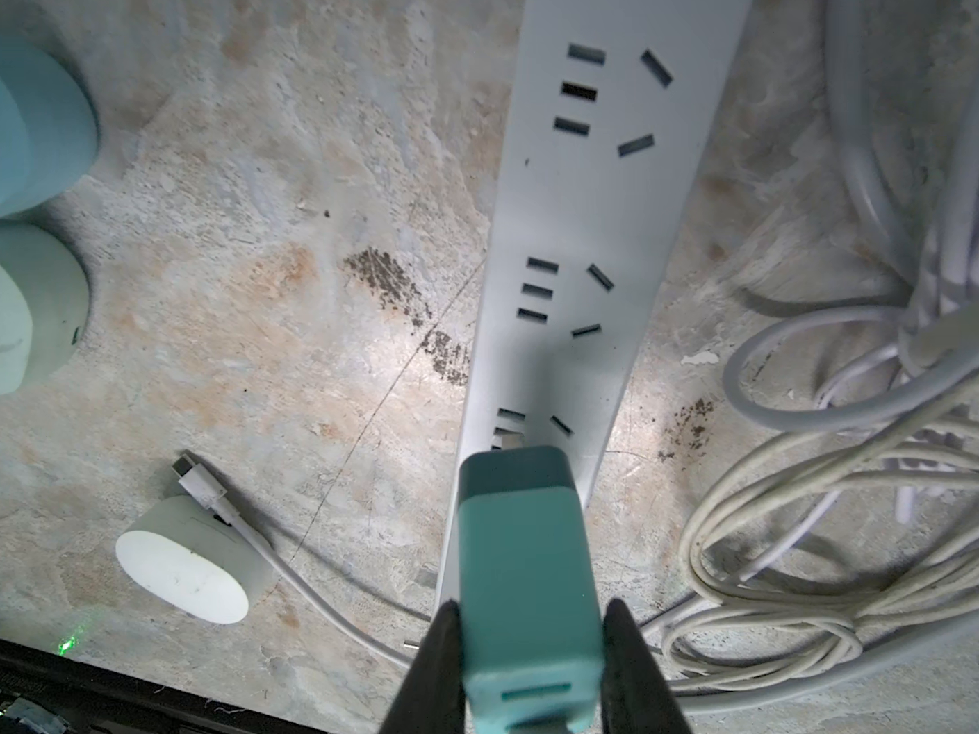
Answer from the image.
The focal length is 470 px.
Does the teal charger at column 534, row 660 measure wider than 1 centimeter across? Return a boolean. True
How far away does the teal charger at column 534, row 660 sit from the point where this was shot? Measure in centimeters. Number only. 7.8
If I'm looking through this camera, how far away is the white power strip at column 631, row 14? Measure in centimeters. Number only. 9.0
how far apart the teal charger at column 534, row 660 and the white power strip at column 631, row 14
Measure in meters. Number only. 0.111
